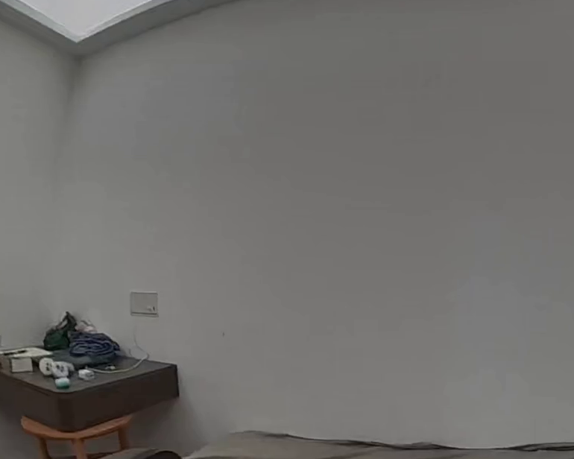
Estimate the camera's range to the spot at pixel x=152, y=396.
Answer:
about 158 cm
Give the depth of the spot at pixel x=110, y=186 relative to the camera.
Answer:
about 203 cm
Depth of the spot at pixel x=444, y=407 from the viewer?
Answer:
about 125 cm
How far does the spot at pixel x=297, y=106 lie from the point of view of this shot?
Answer:
about 161 cm
Find the depth of the spot at pixel x=218, y=224.
Answer:
about 171 cm
